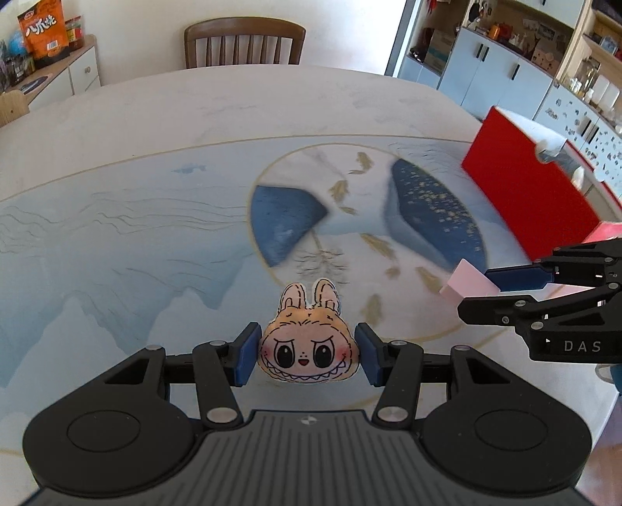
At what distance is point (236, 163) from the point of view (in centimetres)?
28.7

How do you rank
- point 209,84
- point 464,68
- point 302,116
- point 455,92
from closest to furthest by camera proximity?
point 302,116, point 209,84, point 464,68, point 455,92

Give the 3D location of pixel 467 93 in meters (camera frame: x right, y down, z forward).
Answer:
(1.359, -1.413, 1.913)

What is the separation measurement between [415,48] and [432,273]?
315.1 centimetres

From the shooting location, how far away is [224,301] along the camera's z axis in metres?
0.20

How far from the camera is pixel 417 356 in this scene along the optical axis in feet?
0.29

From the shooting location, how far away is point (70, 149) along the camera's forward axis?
272mm

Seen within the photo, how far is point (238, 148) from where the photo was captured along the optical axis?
30.5 centimetres

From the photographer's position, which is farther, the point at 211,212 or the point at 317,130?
the point at 317,130

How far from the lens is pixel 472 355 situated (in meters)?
0.08

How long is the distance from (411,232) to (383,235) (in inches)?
1.29

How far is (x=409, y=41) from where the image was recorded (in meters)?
2.28

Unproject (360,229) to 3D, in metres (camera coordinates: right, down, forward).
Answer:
(0.047, -0.026, 0.258)

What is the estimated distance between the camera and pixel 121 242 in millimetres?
209

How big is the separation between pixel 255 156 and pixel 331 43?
1.11m

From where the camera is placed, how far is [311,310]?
140 millimetres

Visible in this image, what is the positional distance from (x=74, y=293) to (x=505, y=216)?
1.529 ft

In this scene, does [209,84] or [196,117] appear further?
[209,84]

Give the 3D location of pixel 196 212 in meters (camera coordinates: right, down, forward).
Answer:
(-0.098, -0.041, 0.239)

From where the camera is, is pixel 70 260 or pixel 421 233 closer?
pixel 70 260

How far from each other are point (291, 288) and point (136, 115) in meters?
0.37

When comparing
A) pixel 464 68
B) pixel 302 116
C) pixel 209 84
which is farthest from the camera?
pixel 464 68

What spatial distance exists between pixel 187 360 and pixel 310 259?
0.15 meters
